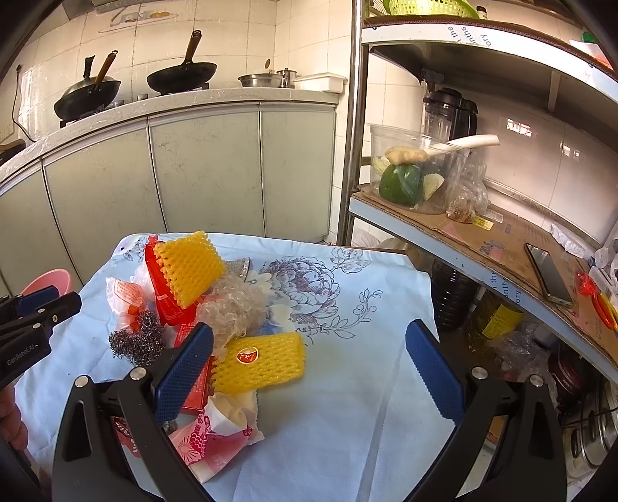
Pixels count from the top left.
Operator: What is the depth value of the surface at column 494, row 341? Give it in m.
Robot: Roughly 0.496 m from the viewpoint.
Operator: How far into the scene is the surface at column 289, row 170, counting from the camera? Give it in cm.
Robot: It's about 94.6 cm away.
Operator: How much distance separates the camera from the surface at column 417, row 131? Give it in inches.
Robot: I'd say 27.4 in.
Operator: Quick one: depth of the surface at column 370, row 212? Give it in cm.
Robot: The depth is 49.2 cm.
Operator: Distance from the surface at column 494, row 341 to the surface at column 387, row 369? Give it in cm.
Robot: 56.1 cm
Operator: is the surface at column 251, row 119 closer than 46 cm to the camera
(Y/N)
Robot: N
